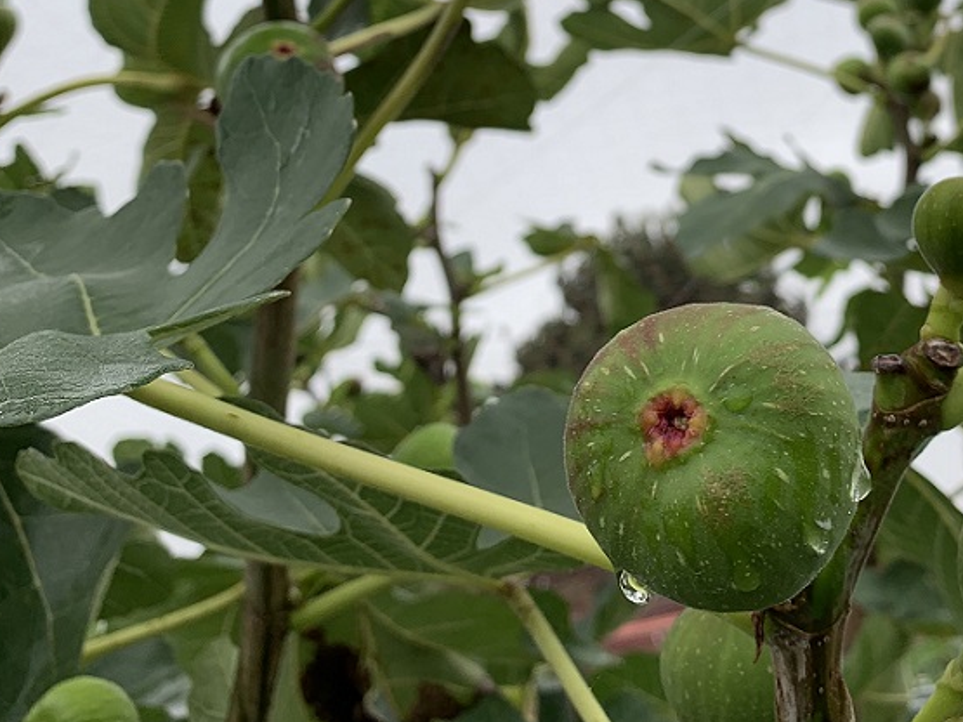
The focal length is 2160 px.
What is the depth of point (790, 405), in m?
0.31
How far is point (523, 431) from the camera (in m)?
0.49
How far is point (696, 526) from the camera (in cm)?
30.8
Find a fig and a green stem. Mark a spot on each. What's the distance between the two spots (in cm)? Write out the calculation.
Fig: at (714, 455), depth ≈ 31.1 cm
Green stem: at (379, 471), depth ≈ 37.5 cm
Difference across the image ≈ 5.7 cm
Depth difference = 37.5 - 31.1 = 6.4 cm
Distance = √(difference across the image² + depth difference²) = √(5.7² + 6.4²) = 8.6 cm
